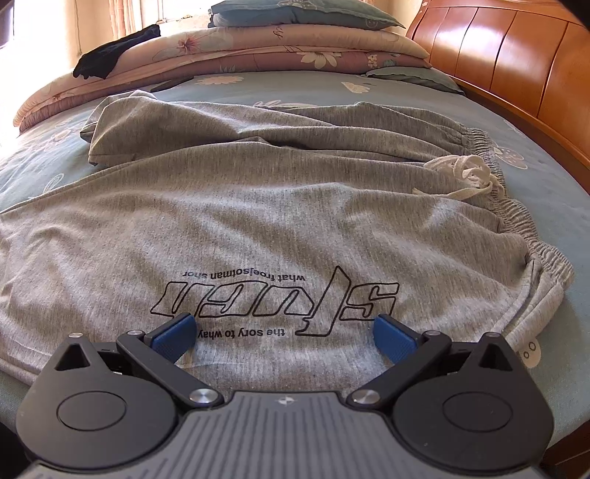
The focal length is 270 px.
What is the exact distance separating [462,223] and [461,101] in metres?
0.80

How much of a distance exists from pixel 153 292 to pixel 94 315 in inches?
1.77

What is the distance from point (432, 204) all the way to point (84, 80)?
1223 millimetres

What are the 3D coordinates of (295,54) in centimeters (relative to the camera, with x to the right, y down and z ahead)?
(3.7, -69.4, 77.6)

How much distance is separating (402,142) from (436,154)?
0.161 feet

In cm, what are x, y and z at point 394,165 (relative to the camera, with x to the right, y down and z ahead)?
(10.0, -8.1, 23.1)

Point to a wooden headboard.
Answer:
(516, 66)

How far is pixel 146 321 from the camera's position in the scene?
14.4 centimetres

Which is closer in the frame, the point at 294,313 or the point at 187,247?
the point at 294,313

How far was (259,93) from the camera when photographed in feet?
1.69

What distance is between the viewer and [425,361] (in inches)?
2.69

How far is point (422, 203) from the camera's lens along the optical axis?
0.20 meters

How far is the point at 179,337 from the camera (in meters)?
0.11

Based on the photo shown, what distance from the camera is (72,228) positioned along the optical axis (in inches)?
8.09

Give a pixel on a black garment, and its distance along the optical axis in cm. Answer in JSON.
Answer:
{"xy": [114, 51], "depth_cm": 65.6}

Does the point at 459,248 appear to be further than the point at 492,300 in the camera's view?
Yes

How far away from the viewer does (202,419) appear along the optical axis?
4.7 cm

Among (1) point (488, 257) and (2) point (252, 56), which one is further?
(2) point (252, 56)

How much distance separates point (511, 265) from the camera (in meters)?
0.16

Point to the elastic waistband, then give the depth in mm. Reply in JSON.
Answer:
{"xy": [516, 217], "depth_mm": 184}

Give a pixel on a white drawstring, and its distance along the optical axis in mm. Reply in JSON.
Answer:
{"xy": [464, 172], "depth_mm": 194}
